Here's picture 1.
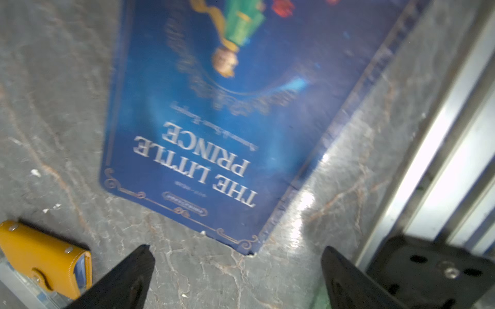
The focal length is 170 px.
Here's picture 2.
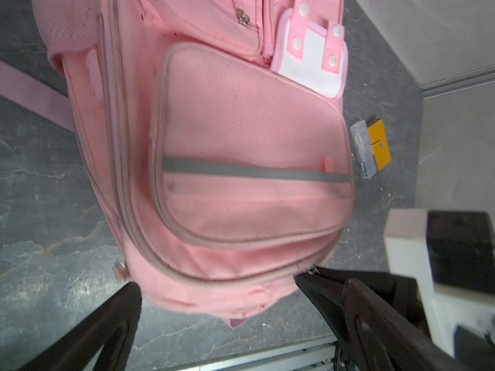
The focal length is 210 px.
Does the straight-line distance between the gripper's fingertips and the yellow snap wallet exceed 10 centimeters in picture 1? yes
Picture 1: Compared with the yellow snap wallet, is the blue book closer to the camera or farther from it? closer
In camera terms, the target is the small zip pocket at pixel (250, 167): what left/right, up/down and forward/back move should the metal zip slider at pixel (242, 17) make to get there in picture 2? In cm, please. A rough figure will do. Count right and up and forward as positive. (1, -12, -1)
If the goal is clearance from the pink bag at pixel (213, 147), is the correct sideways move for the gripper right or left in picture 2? right
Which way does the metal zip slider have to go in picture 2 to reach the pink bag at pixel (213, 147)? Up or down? down
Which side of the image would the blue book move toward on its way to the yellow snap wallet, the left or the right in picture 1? left
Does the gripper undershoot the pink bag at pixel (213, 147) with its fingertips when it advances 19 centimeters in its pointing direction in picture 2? no
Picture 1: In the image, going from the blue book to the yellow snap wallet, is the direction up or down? down
